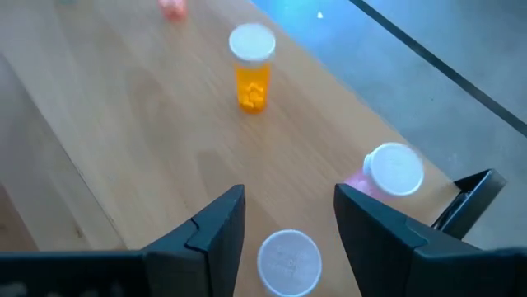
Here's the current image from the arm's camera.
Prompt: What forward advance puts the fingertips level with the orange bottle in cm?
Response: 6.4

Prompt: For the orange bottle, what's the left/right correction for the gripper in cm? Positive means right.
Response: -2.0

